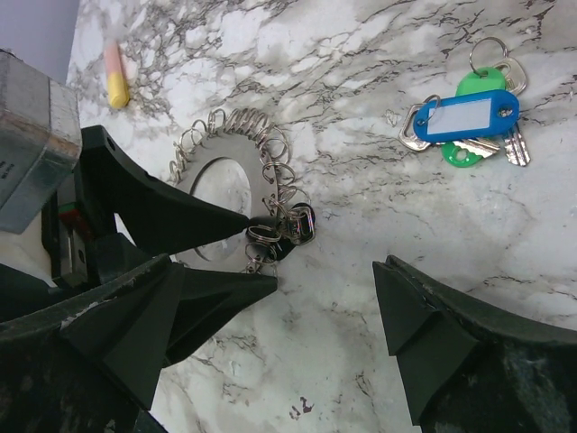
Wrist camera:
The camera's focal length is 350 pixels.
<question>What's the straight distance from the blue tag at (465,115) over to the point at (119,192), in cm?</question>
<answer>I'd say 18.2 cm.</answer>
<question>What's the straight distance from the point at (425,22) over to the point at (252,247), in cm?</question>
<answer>I'd say 18.0 cm.</answer>
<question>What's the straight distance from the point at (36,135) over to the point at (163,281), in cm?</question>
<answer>I'd say 6.1 cm.</answer>
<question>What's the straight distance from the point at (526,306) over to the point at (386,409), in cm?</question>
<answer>I'd say 8.9 cm.</answer>
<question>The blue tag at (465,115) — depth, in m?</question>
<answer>Approximately 0.170 m.</answer>
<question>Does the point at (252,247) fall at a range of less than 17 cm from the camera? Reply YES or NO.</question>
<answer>NO</answer>
